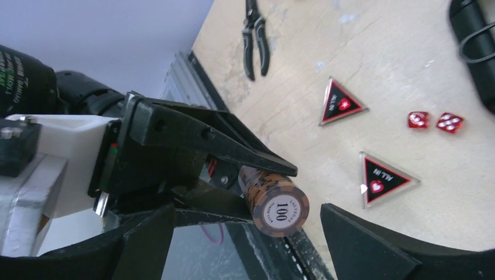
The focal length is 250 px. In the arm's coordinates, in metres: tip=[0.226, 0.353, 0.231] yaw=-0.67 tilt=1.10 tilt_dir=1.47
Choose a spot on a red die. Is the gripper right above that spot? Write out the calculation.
Red die: at (449, 123)
Where the gripper would land: (290, 199)
Offset right in the picture ≈ 0.071 m
Offset up in the picture ≈ 0.064 m
Picture right, in the arm's axes = (cos(yaw), sin(yaw)) = (cos(-0.67), sin(-0.67)) = (0.784, -0.621)
Picture up, in the arm's axes = (-sin(yaw), cos(yaw)) = (0.621, 0.784)
Move = offset right * picture right + offset up * picture up = 0.071 * (0.784, -0.621) + 0.064 * (0.621, 0.784) = (0.095, 0.006) m
Target = tip + move = (0.226, 0.353) + (0.095, 0.006) = (0.321, 0.359) m
Length of the move = sqrt(0.095^2 + 0.006^2) = 0.095 m
Lined up (within 0.02 m)? 0.095 >= 0.02, so no
